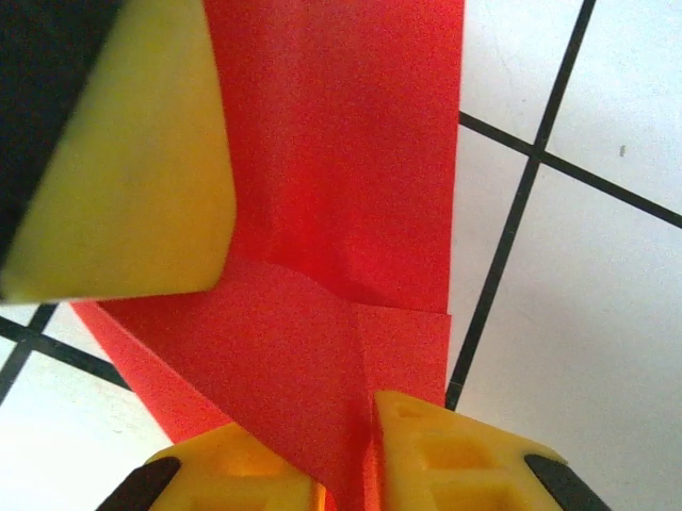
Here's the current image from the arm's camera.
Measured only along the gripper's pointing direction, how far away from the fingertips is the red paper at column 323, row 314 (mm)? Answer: Approximately 11 mm.
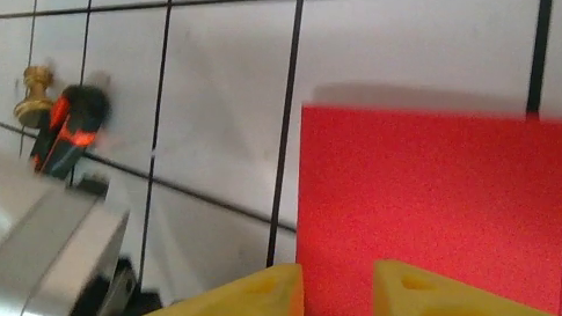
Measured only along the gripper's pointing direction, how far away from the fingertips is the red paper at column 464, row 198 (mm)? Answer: Approximately 53 mm.
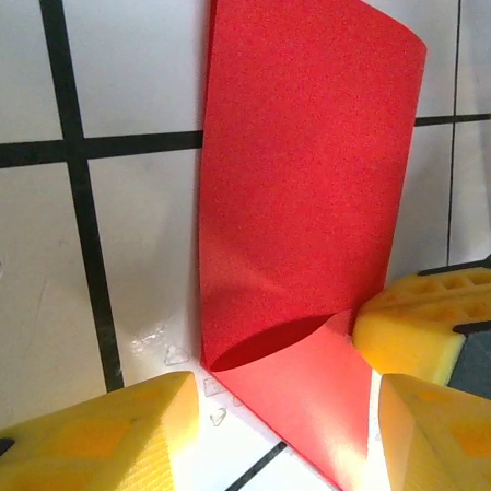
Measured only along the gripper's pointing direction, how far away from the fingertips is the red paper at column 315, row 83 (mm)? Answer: Approximately 66 mm.
